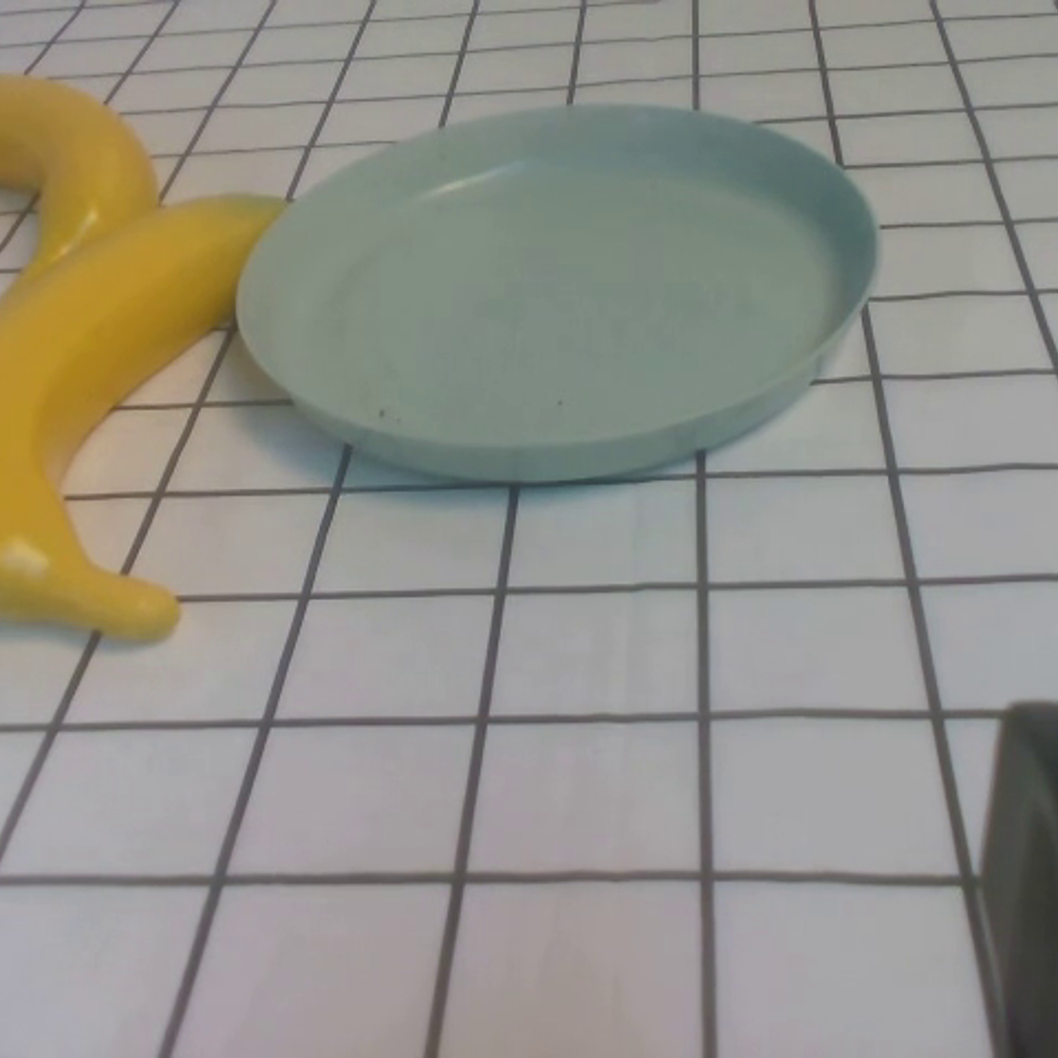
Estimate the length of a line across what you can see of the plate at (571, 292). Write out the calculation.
Physical size ≈ 18.1 cm
Opposite edges: (238, 310), (872, 278)
Size in pixels = √((872 − 238)² + (310 − 278)²) = 635 px
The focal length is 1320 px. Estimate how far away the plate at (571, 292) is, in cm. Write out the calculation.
Distance = focal length × physical size / size in pixels = 1320 × 18.1 / 635 = 37.6 cm
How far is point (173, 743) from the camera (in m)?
0.290
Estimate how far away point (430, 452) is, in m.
0.336
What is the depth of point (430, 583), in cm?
32.2
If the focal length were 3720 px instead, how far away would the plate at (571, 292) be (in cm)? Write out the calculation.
Distance = focal length × physical size / size in pixels = 3720 × 18.1 / 635 = 106.0 cm
